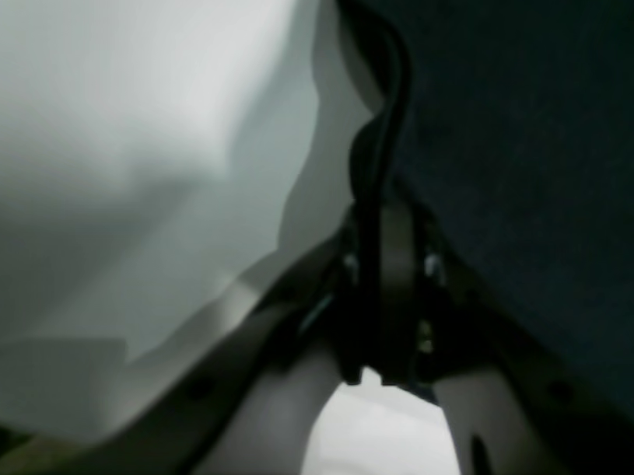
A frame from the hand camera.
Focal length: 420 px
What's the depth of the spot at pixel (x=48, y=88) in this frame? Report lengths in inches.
6.6 in.
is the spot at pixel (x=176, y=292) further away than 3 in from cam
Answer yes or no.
Yes.
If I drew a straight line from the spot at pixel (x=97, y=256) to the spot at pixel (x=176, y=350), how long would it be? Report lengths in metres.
0.046 m.
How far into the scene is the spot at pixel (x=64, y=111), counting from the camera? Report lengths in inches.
6.7 in.
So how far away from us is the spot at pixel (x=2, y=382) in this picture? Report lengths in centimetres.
17.3 cm.
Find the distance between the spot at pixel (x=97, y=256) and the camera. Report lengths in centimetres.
17.2 cm.
